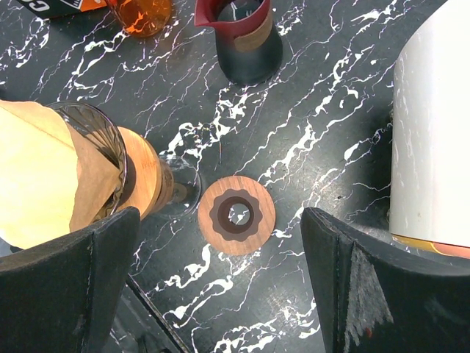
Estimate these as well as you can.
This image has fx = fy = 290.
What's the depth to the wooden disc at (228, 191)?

0.369 metres

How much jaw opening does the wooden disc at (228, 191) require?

0.098 metres

